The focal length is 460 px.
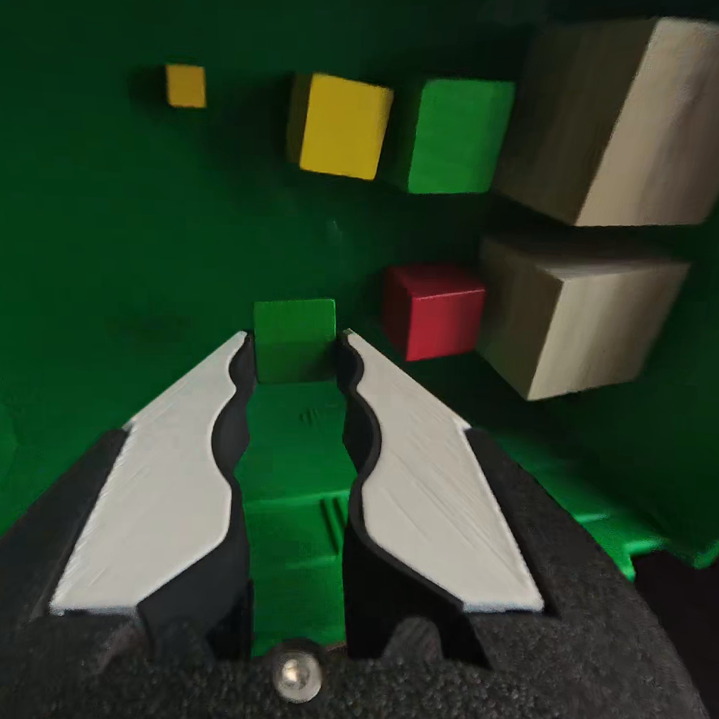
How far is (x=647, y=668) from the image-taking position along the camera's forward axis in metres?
0.059

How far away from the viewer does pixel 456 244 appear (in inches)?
7.94

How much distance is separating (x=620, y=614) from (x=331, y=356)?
3.71 inches

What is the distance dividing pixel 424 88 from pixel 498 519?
0.380ft

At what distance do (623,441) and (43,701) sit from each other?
22.8 cm

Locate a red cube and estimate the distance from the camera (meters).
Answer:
(435, 310), 0.178 meters

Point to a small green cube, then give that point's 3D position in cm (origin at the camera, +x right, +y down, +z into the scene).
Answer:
(292, 337), at (-2.1, -0.6, 13.6)

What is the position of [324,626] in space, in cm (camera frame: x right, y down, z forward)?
(-1.3, 9.0, 14.9)

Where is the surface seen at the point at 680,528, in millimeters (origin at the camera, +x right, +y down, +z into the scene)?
(127, 69, 200)

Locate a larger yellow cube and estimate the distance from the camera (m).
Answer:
(338, 126), 0.136 m

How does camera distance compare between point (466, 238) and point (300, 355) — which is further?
point (466, 238)

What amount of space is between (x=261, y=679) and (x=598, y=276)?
0.161m

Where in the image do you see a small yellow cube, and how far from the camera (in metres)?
(186, 86), 0.130 metres

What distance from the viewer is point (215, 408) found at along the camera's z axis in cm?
9.6

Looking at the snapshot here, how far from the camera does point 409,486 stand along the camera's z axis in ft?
0.268

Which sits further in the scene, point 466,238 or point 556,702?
point 466,238

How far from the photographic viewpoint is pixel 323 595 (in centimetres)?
15.6

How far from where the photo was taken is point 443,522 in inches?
2.97

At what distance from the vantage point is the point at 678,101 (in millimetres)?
141

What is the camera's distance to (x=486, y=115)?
14.4 centimetres
